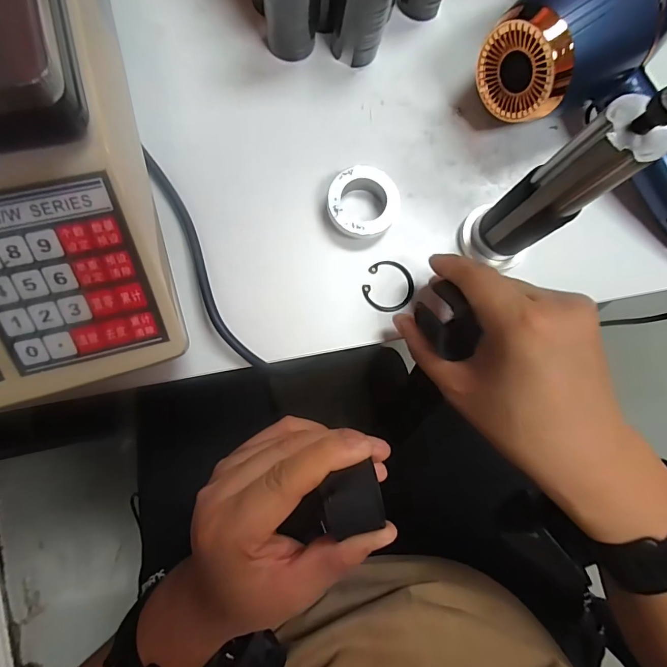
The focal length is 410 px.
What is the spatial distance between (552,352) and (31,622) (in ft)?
3.844

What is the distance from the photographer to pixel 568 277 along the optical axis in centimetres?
35.4

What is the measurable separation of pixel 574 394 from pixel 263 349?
18.2 centimetres

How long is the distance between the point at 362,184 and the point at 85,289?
183mm

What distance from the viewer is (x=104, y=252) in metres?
0.199

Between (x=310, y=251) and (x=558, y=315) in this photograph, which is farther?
(x=310, y=251)

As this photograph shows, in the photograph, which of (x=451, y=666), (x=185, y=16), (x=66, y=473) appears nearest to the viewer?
(x=451, y=666)

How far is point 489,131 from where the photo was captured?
12.24 inches

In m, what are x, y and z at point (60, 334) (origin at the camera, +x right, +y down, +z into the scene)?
(-0.141, 0.000, 0.210)

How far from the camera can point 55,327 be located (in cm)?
20.8

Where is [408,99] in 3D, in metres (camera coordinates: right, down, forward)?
(0.057, -0.178, 0.309)

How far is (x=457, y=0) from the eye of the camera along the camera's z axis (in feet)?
1.053

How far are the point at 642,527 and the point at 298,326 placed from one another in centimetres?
22.3

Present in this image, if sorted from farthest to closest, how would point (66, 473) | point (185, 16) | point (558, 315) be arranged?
point (66, 473) > point (185, 16) > point (558, 315)

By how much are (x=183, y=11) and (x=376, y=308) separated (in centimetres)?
25.2

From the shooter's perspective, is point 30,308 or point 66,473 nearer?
point 30,308

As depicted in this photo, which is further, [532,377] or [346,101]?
[346,101]

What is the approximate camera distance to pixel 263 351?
27.4cm

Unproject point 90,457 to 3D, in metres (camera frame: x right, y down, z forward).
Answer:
(-0.610, 0.312, 1.020)

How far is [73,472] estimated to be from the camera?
988 mm

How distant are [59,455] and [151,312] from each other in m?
0.998

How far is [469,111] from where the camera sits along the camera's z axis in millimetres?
311

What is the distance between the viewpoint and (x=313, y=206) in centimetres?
29.1
